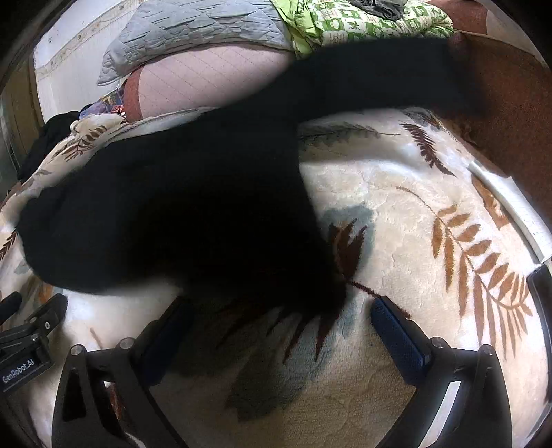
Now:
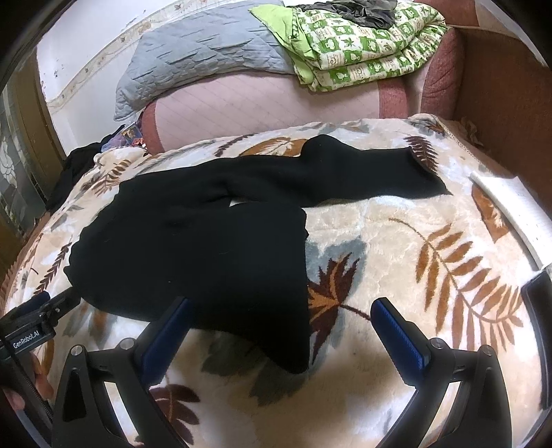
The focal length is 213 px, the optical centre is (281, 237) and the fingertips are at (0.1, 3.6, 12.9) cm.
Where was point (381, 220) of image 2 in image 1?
[387, 187]
